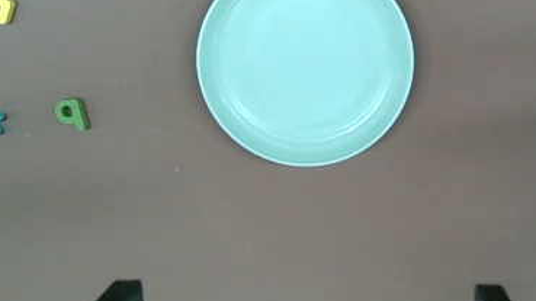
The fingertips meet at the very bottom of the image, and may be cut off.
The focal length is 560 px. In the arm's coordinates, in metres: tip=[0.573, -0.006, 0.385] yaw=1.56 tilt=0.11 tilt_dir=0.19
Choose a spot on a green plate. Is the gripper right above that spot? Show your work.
Green plate: pixel (305, 60)
Spot straight below the gripper: (326, 67)
Error right in the image ≈ -0.020 m
Error up in the image ≈ 0.008 m
Image right, in the arm's axes = (cos(yaw), sin(yaw)) = (cos(1.56), sin(1.56)) = (0.011, 1.000)
Image up, in the arm's axes = (-sin(yaw), cos(yaw)) = (-1.000, 0.011)
Move = error right × image right + error up × image up = -0.020 × (0.011, 1.000) + 0.008 × (-1.000, 0.011) = (-0.008, -0.020) m
Target = tip + move = (0.573, -0.006) + (-0.008, -0.020) = (0.565, -0.026) m
Length of the move = √((-0.008)² + (-0.020)²) = 0.022 m
Lined up (within 0.02 m)? 0.022 ≥ 0.02, so no
